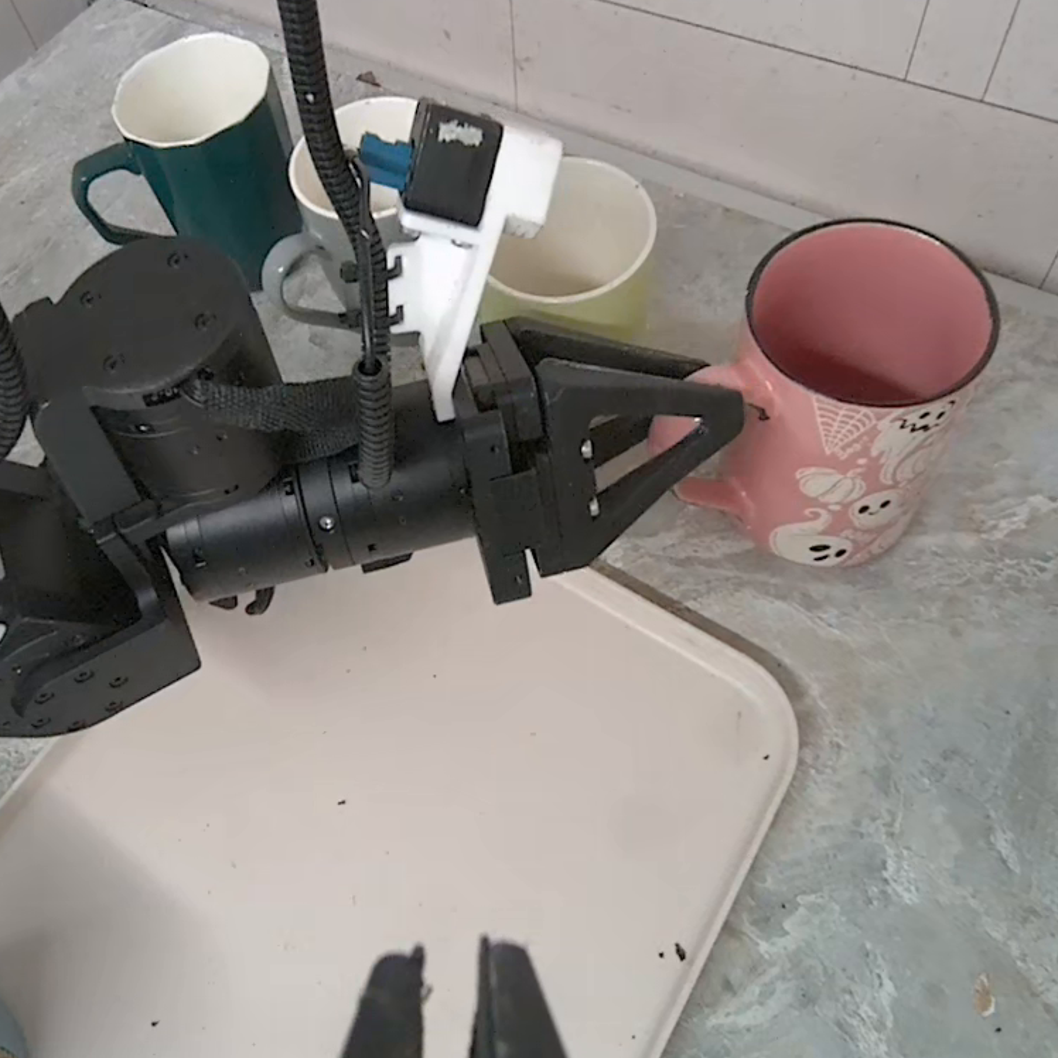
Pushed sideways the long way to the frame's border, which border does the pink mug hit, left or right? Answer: Left.
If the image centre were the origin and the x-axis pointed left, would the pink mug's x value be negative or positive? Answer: Negative.
